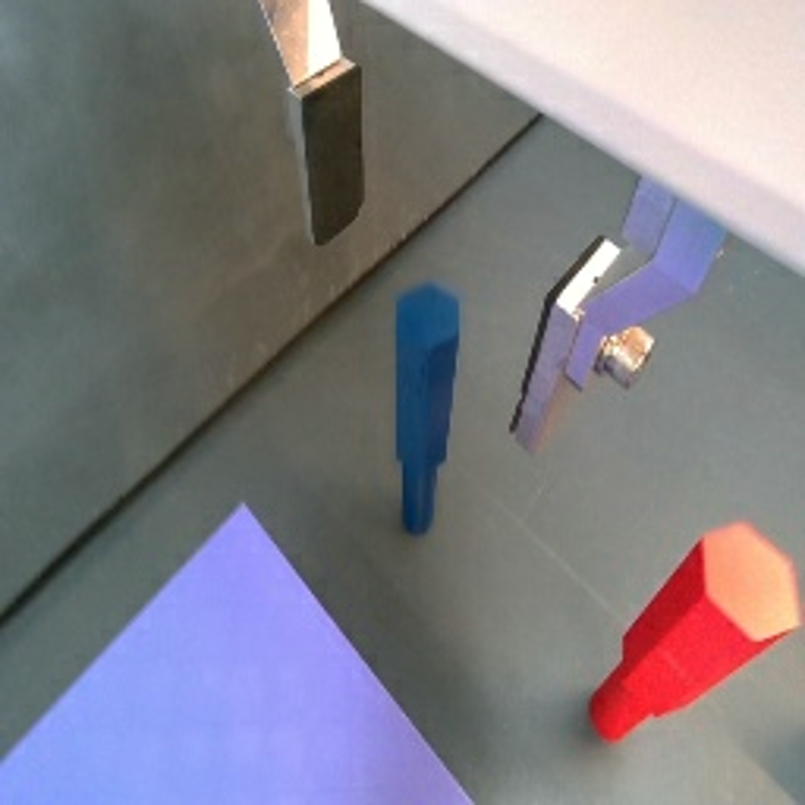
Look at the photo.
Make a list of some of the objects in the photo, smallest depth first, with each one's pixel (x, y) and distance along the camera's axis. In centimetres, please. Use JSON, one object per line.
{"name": "red hexagonal peg", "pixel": [734, 595], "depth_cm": 11.3}
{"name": "purple square sheet", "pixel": [234, 683], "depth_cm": 14.8}

